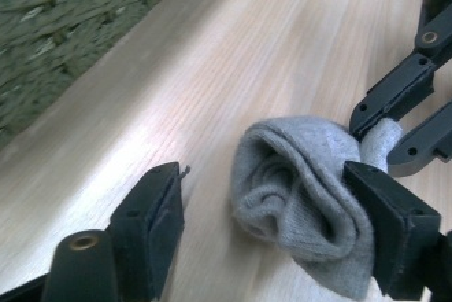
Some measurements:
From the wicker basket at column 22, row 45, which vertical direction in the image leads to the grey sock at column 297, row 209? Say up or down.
down
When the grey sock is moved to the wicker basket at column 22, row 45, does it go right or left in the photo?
left
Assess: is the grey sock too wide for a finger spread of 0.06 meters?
No
